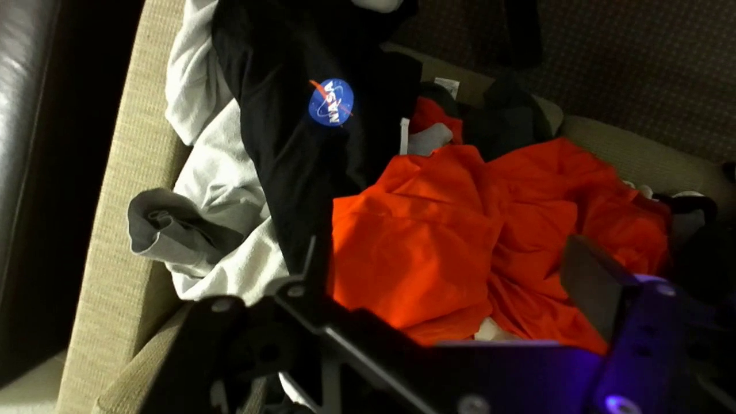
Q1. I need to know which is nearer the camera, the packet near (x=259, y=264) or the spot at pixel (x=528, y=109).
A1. Can't see any packet

Q2. Does this frame include the cloth? Reply YES or NO.
A2. YES

